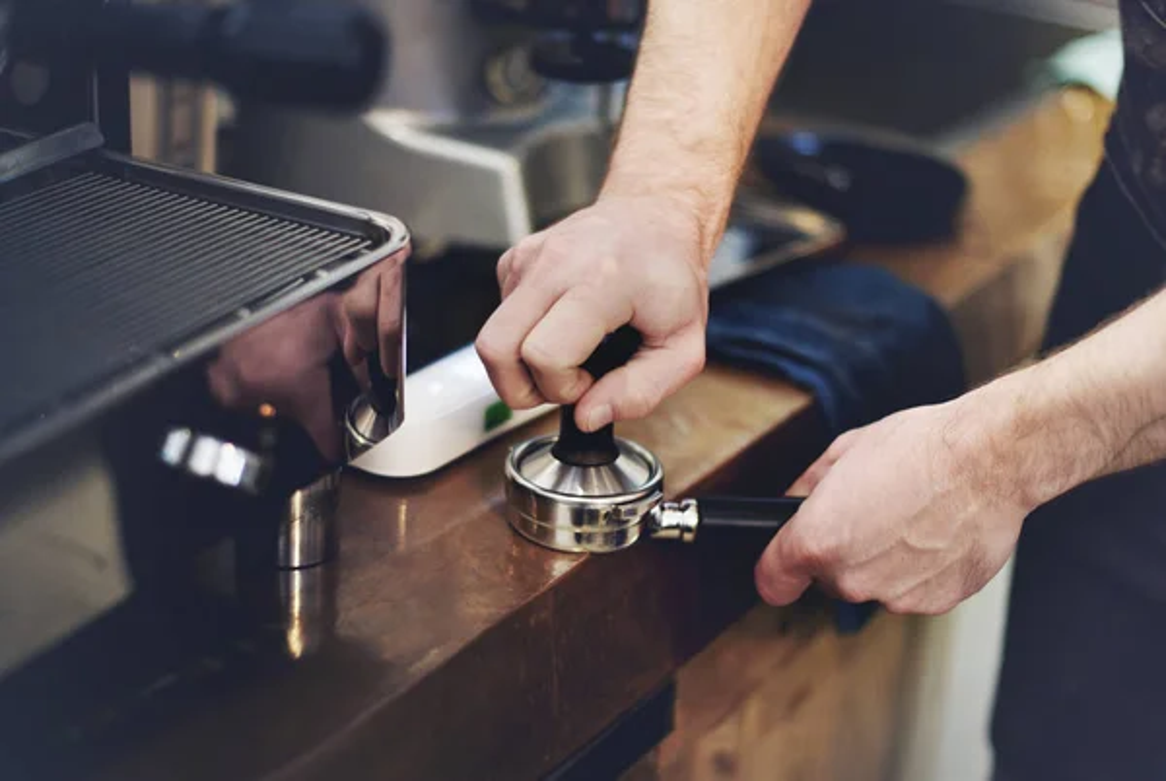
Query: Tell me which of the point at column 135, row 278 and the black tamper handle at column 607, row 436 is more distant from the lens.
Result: The black tamper handle at column 607, row 436, I'd say.
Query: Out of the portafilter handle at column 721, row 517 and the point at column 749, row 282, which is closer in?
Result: The portafilter handle at column 721, row 517, it seems.
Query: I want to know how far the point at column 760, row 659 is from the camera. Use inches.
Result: I'd say 45.5 in.
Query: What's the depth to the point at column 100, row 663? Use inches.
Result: Estimated at 29.8 in.
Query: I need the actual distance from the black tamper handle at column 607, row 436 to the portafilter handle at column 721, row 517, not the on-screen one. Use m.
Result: Around 0.064 m.
